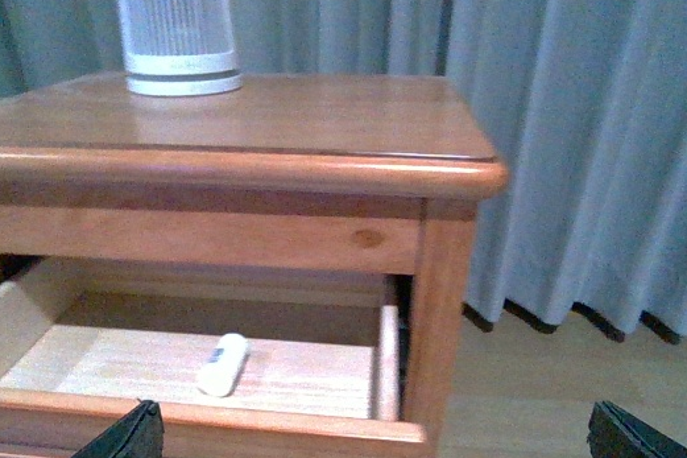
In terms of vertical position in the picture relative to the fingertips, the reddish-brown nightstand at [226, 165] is further up.
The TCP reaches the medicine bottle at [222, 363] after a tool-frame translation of 10.3 cm left, 20.7 cm down and 29.6 cm forward.
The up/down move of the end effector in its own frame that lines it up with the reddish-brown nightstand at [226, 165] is 2.8 cm down.
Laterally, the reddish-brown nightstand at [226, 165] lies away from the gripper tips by 8.0 cm left.
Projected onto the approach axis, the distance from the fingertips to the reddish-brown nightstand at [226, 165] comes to 28.0 cm.
